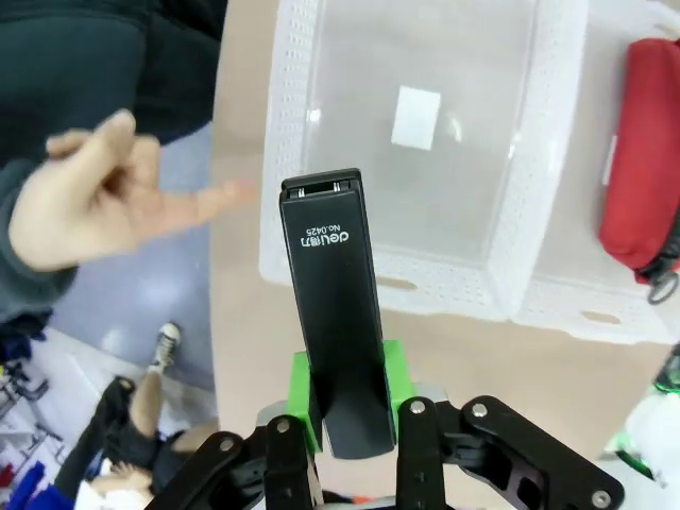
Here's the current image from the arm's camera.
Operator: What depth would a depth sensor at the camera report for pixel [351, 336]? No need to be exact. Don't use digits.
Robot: Thirteen centimetres
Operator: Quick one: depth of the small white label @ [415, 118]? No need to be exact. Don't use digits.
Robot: Thirty-one centimetres
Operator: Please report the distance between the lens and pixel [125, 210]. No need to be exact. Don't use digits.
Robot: Nineteen centimetres
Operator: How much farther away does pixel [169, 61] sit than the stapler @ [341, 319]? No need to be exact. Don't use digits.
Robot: Thirty centimetres
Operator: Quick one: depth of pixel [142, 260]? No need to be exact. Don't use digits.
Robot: One hundred forty-nine centimetres
